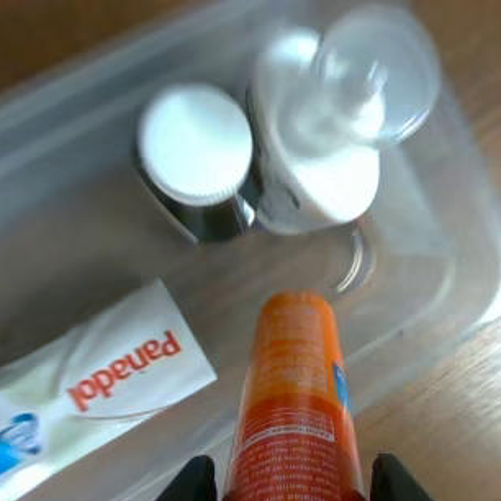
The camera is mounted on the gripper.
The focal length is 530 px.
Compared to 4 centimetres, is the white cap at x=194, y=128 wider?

nope

